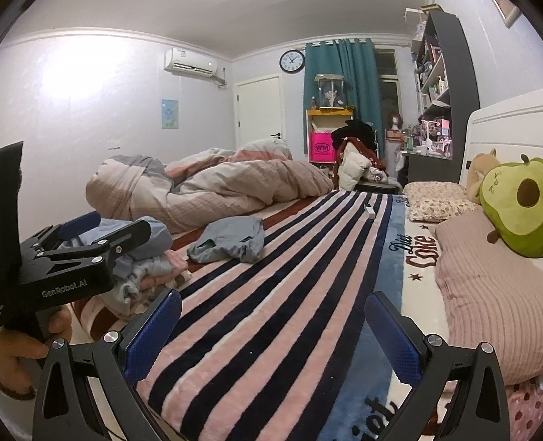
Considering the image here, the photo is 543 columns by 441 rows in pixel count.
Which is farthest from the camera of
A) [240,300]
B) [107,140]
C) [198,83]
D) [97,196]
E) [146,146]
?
[198,83]

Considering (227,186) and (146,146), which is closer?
(227,186)

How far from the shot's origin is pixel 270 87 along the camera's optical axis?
307.1 centimetres

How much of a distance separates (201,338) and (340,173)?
2.036 metres

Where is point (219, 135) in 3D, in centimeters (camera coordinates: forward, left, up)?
(333.1, 84.4, 138.9)

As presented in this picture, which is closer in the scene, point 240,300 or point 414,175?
point 240,300

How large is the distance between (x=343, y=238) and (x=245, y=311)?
0.433 m

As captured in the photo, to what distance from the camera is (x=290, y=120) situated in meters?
3.114

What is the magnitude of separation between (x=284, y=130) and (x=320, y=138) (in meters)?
0.739

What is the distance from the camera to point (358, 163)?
6.138ft

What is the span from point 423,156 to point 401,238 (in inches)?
36.65

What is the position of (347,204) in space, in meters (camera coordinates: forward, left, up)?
(1.074, -0.388, 0.085)

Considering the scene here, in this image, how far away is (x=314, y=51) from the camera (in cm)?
248.0

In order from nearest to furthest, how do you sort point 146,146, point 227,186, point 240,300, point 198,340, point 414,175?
point 198,340, point 240,300, point 227,186, point 414,175, point 146,146

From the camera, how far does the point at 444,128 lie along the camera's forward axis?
1427 millimetres

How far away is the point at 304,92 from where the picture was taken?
9.051ft

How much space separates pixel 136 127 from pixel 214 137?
1.379 m

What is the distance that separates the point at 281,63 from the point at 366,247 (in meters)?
3.372

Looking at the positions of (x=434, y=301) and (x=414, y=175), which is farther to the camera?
(x=414, y=175)

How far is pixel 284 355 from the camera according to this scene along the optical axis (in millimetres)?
282

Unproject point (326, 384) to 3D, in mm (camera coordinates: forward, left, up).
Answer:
(226, -73, -216)

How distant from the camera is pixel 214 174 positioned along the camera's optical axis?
2.934 ft

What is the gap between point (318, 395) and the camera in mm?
210
